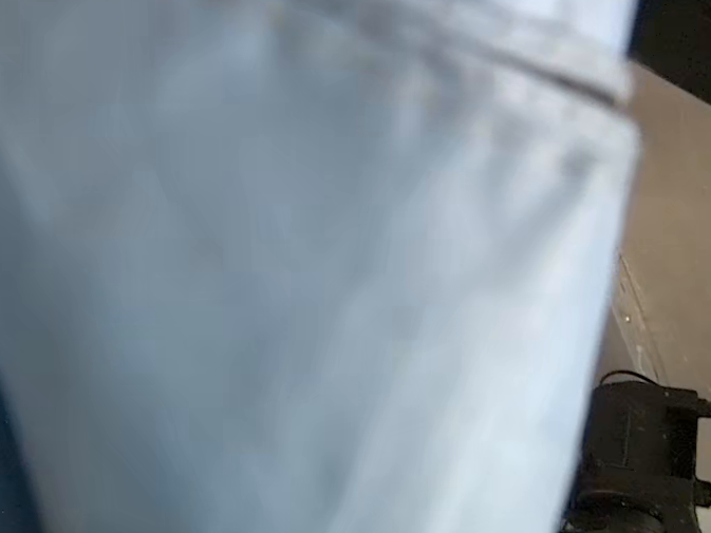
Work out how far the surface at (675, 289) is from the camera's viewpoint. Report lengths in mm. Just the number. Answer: 783
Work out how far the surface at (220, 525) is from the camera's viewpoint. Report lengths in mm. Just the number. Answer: 60
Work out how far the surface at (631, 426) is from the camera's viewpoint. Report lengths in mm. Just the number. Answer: 448
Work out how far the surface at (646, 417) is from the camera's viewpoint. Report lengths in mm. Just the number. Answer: 447
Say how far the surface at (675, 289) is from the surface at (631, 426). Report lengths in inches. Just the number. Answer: 15.1
